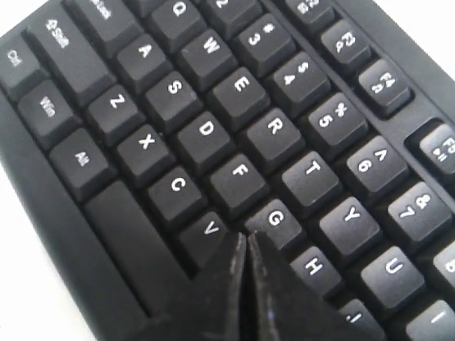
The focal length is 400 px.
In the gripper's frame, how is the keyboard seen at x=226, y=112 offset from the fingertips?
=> Left by 0.6 centimetres / up by 4.3 centimetres / forward by 3.6 centimetres
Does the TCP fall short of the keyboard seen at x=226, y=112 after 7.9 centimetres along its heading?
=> Nope
